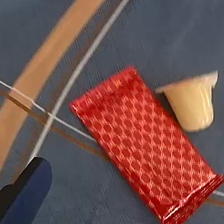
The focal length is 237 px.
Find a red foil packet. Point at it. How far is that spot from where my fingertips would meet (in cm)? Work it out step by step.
Where the fingertips would meet: pixel (146, 155), depth: about 13.1 cm
Red foil packet: pixel (144, 145), depth: about 16.8 cm
Ahead = object depth - fingertip depth = 16.8 - 13.1 = 3.7 cm
Right of the fingertips: about -0.2 cm
Down from the fingertips: about 0.2 cm
Distance = sqrt(ahead^2 + right^2 + down^2) = sqrt(3.7^2 + (-0.2)^2 + 0.2^2) = 3.7 cm
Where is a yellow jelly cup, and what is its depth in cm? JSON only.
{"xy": [191, 104], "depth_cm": 16.5}
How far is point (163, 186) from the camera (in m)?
0.157
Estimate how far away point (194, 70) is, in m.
0.206
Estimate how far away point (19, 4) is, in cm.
21.2
